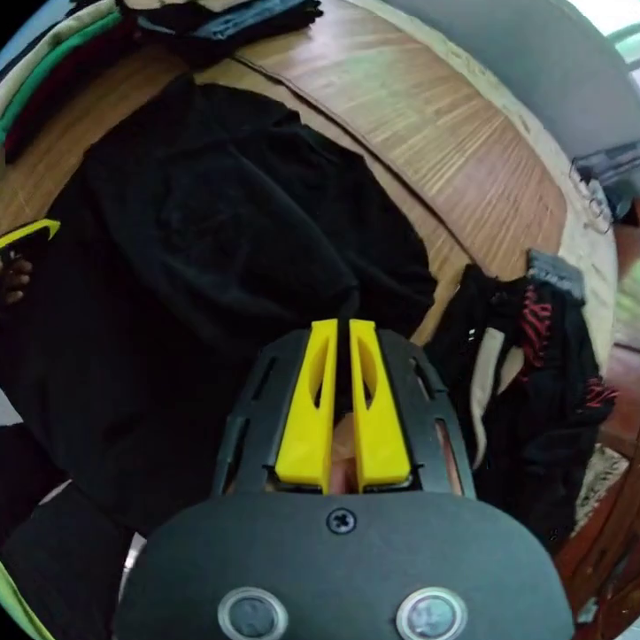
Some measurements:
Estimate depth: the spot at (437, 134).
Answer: 34.0 centimeters
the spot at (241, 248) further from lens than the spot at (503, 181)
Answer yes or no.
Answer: no
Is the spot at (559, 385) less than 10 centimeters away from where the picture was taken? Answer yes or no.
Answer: no
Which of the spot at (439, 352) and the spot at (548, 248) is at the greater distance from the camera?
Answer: the spot at (548, 248)
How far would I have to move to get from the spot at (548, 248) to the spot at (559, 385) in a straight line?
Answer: 36.3 centimeters
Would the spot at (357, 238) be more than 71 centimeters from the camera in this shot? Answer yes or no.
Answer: no
